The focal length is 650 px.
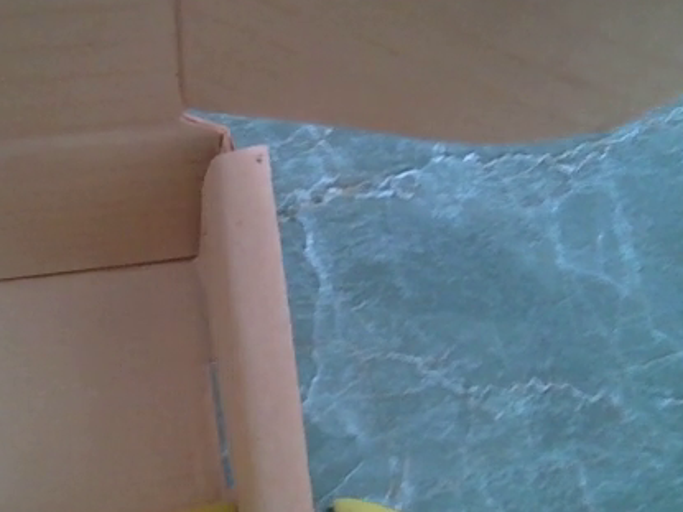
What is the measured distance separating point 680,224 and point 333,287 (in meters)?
0.082

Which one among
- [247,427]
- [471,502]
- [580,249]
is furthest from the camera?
[580,249]

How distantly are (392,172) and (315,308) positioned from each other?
3.4 cm

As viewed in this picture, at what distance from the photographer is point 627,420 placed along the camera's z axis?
13.5 cm

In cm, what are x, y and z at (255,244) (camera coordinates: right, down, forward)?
(-1.0, -0.1, 7.2)

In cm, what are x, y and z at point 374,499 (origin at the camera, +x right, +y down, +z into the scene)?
(0.6, 4.6, 11.9)

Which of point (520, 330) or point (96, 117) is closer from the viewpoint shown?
point (96, 117)

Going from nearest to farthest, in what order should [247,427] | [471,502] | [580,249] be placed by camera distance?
1. [247,427]
2. [471,502]
3. [580,249]

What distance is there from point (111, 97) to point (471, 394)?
0.089 metres

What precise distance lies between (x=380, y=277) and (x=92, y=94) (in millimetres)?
73

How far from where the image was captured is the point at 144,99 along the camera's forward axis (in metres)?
0.074

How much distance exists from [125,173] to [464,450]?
0.082 meters

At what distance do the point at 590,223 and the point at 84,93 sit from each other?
0.112 meters

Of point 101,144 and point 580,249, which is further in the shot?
point 580,249

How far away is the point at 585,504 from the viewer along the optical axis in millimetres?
128

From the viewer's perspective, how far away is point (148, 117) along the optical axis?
78 millimetres

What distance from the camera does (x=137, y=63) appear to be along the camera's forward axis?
2.70 inches

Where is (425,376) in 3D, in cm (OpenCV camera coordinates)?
(1.6, 2.4, 12.8)

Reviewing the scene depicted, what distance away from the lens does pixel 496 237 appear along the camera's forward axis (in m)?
0.140

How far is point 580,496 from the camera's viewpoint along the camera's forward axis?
0.421 ft

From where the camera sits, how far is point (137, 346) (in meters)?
0.108

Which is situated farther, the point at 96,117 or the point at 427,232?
the point at 427,232

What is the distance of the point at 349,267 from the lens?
131mm
